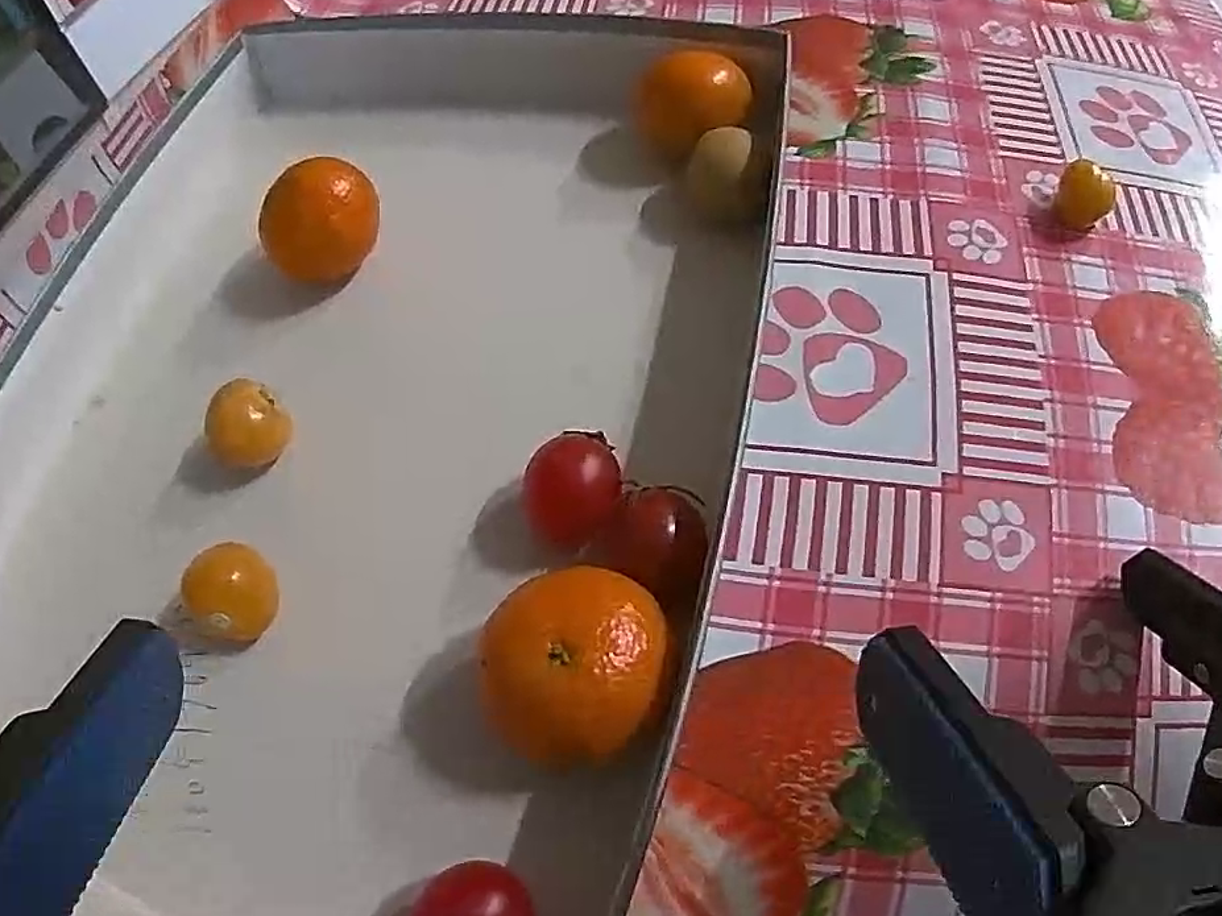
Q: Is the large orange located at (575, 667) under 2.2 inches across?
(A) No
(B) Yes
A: B
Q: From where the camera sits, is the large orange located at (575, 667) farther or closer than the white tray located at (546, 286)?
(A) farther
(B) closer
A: B
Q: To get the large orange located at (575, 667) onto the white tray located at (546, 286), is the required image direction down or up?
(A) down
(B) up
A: B
